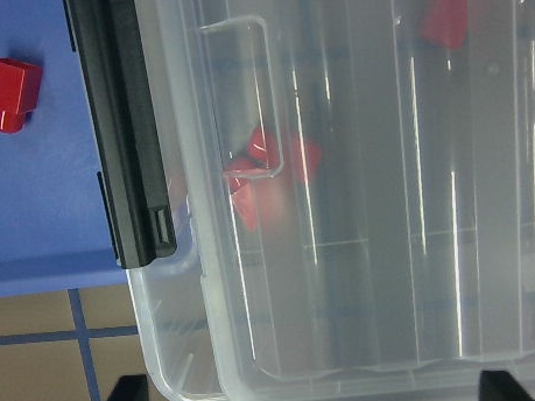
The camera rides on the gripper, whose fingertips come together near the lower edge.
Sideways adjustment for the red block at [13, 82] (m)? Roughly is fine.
left 0.21
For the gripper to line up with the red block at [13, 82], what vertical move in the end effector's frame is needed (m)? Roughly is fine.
up 0.11
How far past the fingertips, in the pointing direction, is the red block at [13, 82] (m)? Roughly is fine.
0.27
